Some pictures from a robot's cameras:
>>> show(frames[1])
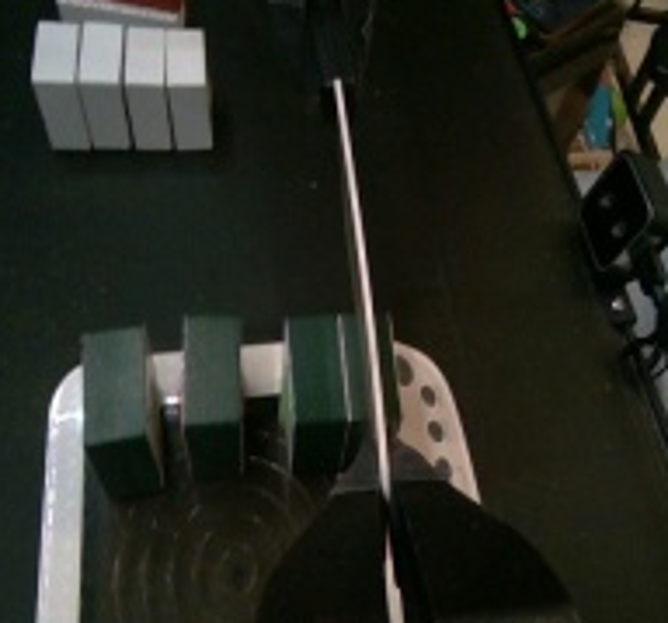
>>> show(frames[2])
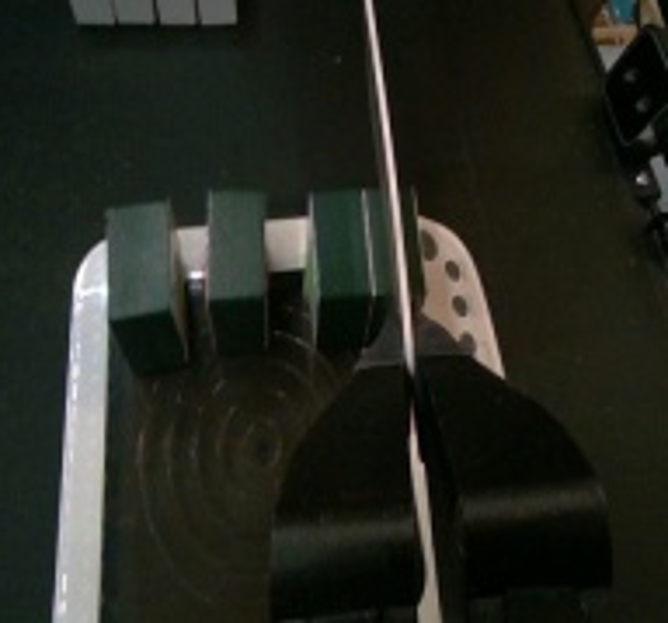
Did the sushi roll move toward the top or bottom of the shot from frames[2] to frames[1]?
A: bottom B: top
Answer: A
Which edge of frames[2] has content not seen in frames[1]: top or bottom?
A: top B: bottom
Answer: B
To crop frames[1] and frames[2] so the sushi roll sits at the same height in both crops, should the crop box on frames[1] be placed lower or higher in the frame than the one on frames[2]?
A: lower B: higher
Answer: A
